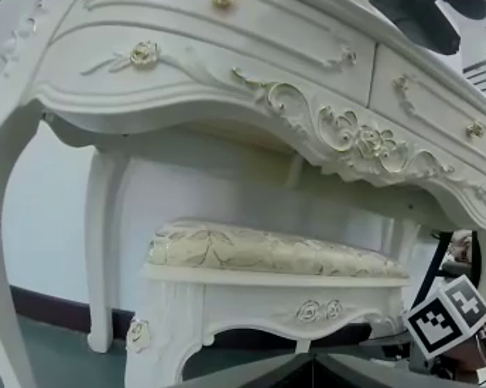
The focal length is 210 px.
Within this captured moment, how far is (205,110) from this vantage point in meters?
0.226

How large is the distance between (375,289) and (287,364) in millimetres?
211

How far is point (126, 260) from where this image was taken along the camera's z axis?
57.0 centimetres

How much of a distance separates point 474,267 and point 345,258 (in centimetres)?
50.2

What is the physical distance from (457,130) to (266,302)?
384 mm

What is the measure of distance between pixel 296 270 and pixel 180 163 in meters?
0.470

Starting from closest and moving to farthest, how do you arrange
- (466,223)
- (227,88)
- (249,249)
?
(249,249), (227,88), (466,223)

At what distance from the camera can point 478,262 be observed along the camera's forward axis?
0.311 meters

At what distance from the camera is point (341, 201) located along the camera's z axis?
1.970ft

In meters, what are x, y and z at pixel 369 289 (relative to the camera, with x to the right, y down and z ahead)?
(0.155, 0.118, 0.215)

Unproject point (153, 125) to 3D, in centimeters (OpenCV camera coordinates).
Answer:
(-9.3, -7.2, 23.1)

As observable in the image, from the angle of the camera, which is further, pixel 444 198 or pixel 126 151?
pixel 126 151

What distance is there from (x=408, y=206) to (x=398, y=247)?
0.153m

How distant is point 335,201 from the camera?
608 mm

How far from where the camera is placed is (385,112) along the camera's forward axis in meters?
0.239

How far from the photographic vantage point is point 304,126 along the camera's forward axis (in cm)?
21.9

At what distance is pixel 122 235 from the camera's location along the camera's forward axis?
22.54 inches

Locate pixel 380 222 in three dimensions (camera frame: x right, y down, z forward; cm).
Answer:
(48.8, 8.3, 65.7)

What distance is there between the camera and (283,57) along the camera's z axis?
0.740 feet

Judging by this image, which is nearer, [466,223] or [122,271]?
[466,223]

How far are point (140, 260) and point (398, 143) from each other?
63.7cm

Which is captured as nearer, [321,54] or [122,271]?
[321,54]

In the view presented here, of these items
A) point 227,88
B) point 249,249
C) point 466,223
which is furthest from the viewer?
point 466,223
